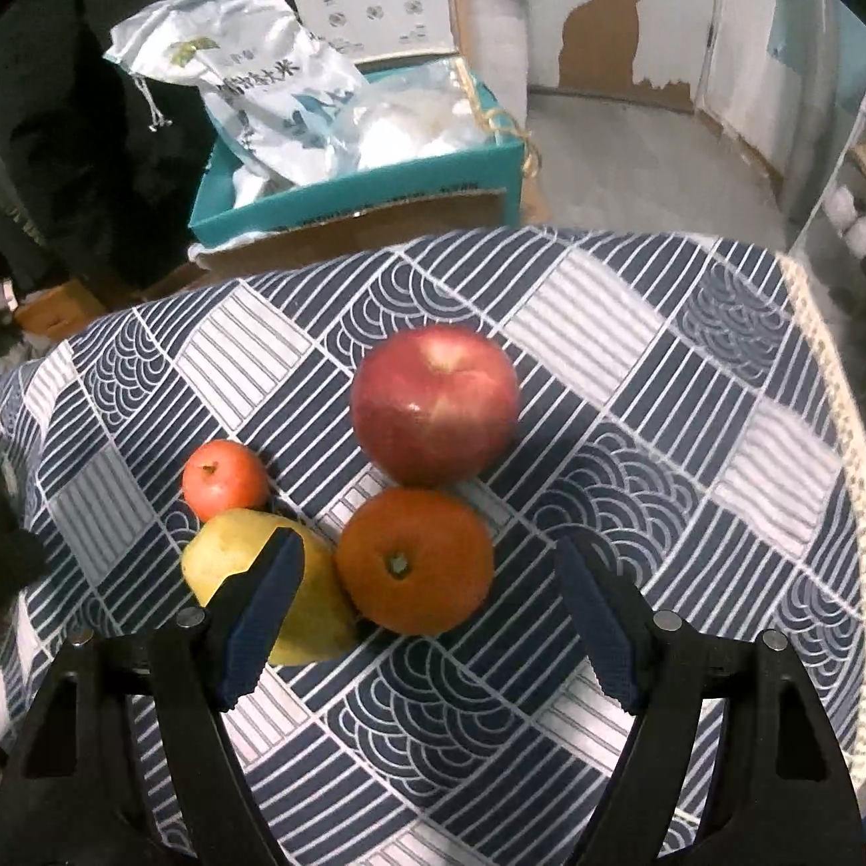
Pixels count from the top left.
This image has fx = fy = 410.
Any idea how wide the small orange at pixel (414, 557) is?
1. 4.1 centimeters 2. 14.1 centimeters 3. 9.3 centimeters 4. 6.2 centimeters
4
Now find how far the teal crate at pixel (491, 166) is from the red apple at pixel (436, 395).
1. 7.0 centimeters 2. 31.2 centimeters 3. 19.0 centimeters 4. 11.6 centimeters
2
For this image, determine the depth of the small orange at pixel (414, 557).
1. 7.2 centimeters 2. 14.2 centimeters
2
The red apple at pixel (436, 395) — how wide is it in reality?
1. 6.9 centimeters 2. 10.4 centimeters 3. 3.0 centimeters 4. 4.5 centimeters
1
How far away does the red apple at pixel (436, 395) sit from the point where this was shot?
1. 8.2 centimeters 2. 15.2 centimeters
2
